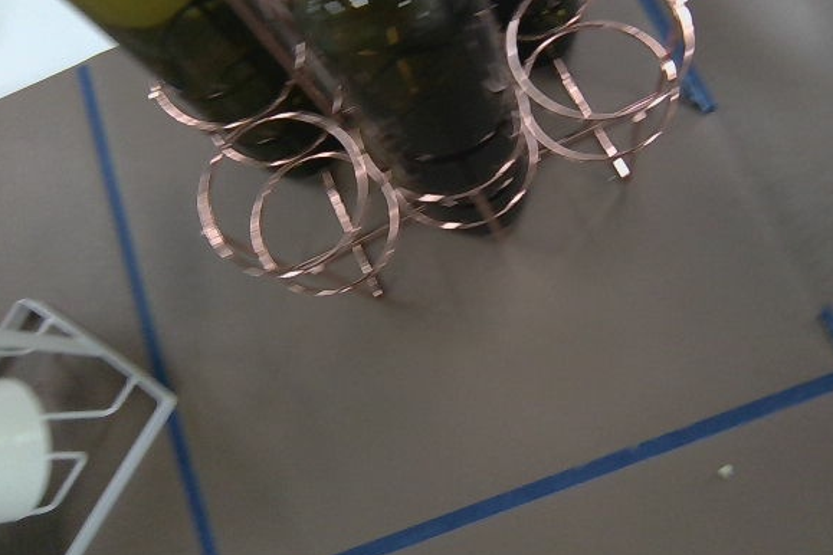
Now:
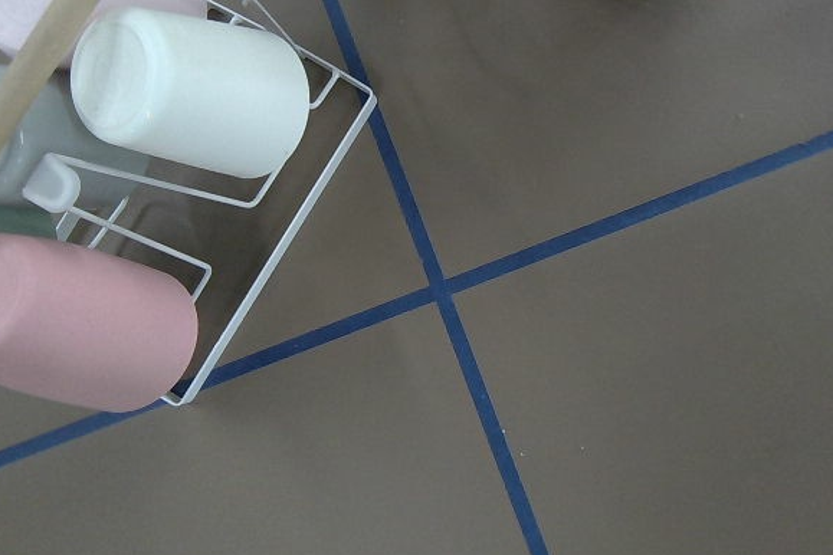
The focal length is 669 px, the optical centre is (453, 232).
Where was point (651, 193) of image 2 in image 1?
[422, 514]
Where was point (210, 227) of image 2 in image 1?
[15, 524]
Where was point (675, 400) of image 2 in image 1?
out of view
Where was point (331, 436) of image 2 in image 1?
out of view
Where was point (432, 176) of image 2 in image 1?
[217, 484]
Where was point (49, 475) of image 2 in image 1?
out of view
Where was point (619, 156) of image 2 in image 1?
[394, 472]
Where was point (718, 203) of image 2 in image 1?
[487, 530]
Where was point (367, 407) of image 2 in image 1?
out of view
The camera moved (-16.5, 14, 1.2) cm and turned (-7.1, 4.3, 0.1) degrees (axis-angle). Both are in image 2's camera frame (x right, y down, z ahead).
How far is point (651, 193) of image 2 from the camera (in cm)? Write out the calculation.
In image 1: (422, 514)
Lens distortion: small
Without the rotation = (422, 514) rotated by (7.1, -4.3, -0.1) degrees = (374, 422)
Disparity in x = 374 − 651 = -277 px
Pixels from centre = 374 − 453 = -79 px
Depth = (focal length × move right − pixels from centre × move ahead) / disparity = (669 × (-16.5) − (-79) × 1.2) / (-277) = (-11038.5 − (-94.8)) / (-277) = -10943.7 / (-277) = 39.5 cm
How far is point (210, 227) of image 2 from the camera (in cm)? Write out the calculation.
In image 1: (15, 524)
Lens distortion: small
Without the rotation = (15, 524) rotated by (7.1, -4.3, -0.1) degrees = (-37, 443)
Disparity in x = -37 − 210 = -247 px
Pixels from centre = -37 − 453 = -490 px
Depth = (focal length × move right − pixels from centre × move ahead) / disparity = (669 × (-16.5) − (-490) × 1.2) / (-247) = (-11038.5 − (-588)) / (-247) = -10450.5 / (-247) = 42.3 cm
